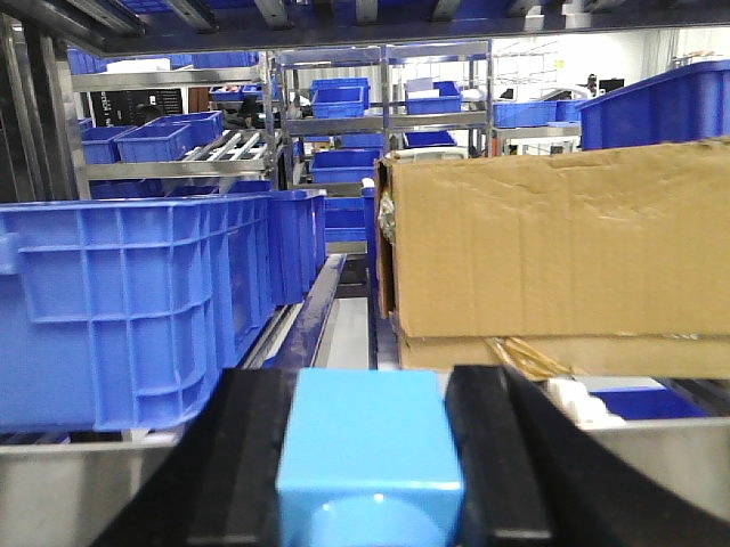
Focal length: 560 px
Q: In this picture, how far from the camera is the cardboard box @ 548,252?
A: approx. 463 mm
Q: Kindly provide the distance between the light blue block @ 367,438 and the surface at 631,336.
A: approx. 435 mm
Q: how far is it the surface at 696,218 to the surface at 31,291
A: approx. 483 mm
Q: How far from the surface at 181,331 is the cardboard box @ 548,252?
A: approx. 290 mm
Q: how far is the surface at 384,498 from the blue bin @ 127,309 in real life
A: approx. 330 mm
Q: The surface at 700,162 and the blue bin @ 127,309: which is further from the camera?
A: the surface at 700,162
